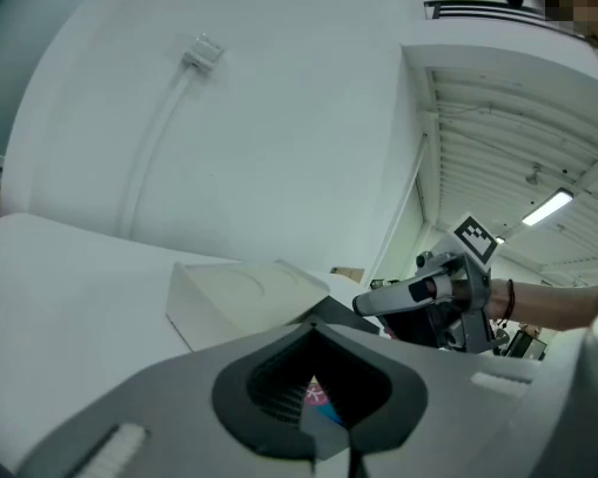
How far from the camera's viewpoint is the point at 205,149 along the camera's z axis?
1.406ft

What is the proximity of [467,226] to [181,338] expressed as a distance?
1.257 ft

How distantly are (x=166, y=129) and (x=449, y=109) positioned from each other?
236.0 centimetres

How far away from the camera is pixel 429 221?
4142mm

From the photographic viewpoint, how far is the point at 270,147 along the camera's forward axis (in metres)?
0.552

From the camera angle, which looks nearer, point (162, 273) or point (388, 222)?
point (162, 273)

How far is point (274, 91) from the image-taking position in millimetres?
468

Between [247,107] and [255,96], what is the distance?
0.044m

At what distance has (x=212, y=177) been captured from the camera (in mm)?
473

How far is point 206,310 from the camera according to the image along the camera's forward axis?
0.166 meters

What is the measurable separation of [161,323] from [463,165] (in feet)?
10.848

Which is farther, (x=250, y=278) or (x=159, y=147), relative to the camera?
(x=159, y=147)

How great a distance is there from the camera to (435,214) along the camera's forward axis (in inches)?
141.81

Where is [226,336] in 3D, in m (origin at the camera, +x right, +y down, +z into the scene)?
(-0.071, 0.093, 0.152)

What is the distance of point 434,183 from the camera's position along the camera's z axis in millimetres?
2442

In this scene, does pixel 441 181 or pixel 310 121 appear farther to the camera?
pixel 441 181

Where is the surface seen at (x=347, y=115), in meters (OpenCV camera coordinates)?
(0.218, -0.583, 0.712)

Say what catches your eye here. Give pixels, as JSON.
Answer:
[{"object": "package", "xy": [318, 398]}]
